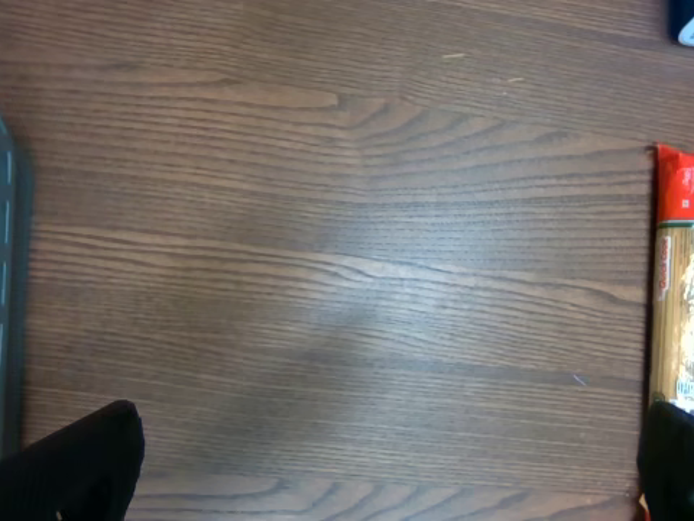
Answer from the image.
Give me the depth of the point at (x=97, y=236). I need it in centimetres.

Close to 34.6 cm.

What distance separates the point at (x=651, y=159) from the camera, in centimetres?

36.7 cm.

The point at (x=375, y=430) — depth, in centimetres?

That's 34.1 cm.

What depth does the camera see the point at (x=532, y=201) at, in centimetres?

Its depth is about 36.0 cm.

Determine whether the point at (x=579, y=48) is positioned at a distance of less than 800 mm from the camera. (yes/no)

yes

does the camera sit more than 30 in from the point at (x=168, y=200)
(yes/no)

no

